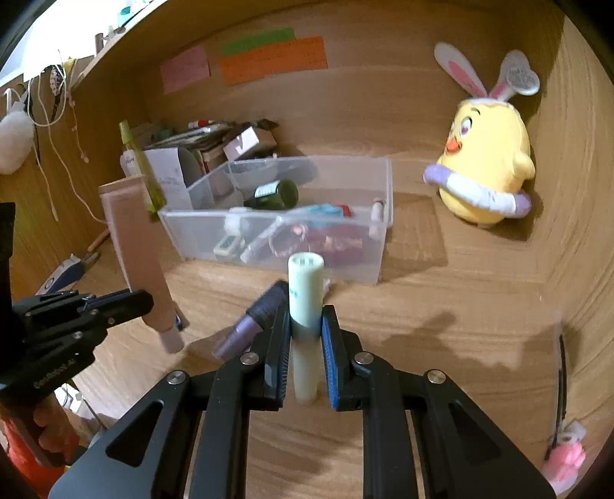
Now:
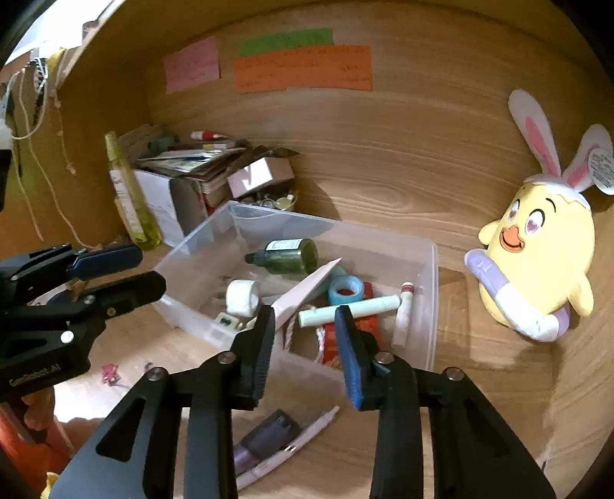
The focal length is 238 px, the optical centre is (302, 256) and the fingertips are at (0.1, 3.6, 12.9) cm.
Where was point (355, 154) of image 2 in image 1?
[322, 118]
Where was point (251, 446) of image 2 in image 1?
[255, 313]
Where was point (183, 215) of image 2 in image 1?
[189, 179]
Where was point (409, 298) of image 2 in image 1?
[379, 207]
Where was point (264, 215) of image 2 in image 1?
[254, 169]
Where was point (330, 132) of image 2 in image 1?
[300, 104]
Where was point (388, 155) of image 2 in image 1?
[348, 113]
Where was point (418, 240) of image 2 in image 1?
[376, 159]
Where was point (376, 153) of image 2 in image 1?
[338, 114]
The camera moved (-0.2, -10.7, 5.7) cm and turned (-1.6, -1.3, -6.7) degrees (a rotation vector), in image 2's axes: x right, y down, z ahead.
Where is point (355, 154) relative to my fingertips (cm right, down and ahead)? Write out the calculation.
Match in image 1: (322, 118)
Lens distortion: too large to triangulate
Estimated depth ≈ 30.3 cm
Right of the camera ≈ 7.3 cm
Down from the camera ≈ -14.1 cm
From the fingertips = (right, down, depth) - fingertips = (7.3, -14.1, 30.3) - (0.1, 3.6, 12.9) = (7.2, -17.7, 17.4) cm
Between the fingers? no
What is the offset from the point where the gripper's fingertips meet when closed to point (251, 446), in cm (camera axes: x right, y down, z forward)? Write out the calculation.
Match in image 1: (255, 313)
Lens distortion: too large to triangulate
Estimated depth ≈ 13.2 cm
Right of the camera ≈ -3.8 cm
Down from the camera ≈ 14.1 cm
From the fingertips = (right, down, depth) - fingertips = (-3.8, 14.1, 13.2) - (0.1, 3.6, 12.9) = (-3.9, 10.5, 0.3) cm
Between the fingers? no
